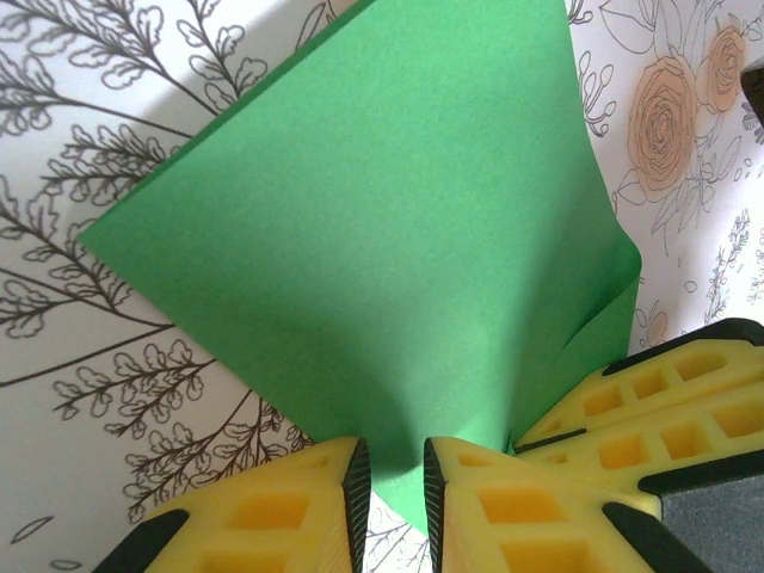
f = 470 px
To center the gripper's aim on the bright-green square paper sheet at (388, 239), which vertical direction in the camera picture?
Answer:
Up.
